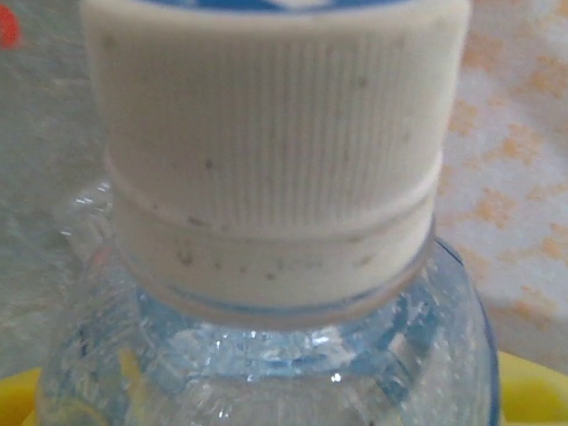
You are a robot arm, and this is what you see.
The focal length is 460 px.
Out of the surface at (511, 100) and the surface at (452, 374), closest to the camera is the surface at (452, 374).
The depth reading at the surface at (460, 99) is 670 mm.
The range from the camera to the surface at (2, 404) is 68 mm.
